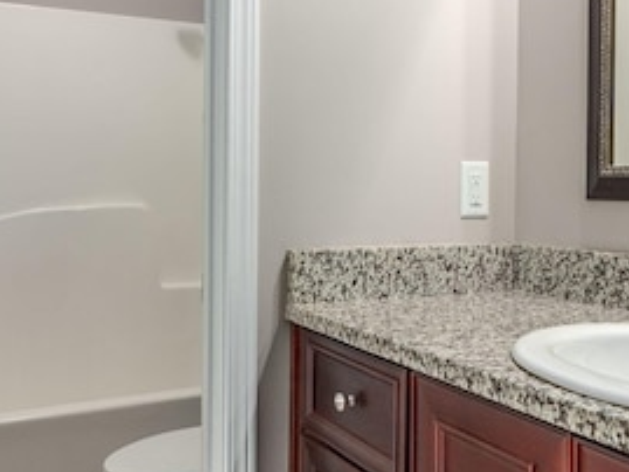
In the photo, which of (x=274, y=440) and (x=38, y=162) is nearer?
(x=274, y=440)

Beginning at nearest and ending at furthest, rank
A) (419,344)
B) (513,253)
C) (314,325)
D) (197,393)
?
1. (419,344)
2. (314,325)
3. (513,253)
4. (197,393)

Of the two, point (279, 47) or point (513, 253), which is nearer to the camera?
point (279, 47)

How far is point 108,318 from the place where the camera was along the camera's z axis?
106 inches

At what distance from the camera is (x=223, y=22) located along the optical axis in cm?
123

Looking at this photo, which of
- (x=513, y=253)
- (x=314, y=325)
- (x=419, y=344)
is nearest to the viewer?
(x=419, y=344)

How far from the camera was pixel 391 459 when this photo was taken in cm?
105

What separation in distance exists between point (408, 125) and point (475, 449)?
28.7 inches

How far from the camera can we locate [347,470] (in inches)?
45.5

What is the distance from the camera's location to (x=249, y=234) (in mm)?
1263

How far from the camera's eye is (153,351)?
9.15 feet

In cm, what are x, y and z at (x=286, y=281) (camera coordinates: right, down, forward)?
(-6, 9, 132)

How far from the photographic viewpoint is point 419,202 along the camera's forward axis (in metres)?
1.44

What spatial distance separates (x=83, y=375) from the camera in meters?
2.66

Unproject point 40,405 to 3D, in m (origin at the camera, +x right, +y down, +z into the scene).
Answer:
(-1.06, 0.65, 2.58)

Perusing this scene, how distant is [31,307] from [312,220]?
1.66 meters

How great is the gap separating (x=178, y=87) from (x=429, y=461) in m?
2.16

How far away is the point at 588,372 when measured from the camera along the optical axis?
0.79 m

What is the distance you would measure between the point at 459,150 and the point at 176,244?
162 cm

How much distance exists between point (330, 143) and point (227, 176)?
23 centimetres

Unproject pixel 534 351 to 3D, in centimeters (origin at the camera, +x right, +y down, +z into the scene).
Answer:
(28, 15, 89)

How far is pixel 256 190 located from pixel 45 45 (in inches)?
66.1

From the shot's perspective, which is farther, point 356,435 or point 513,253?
point 513,253
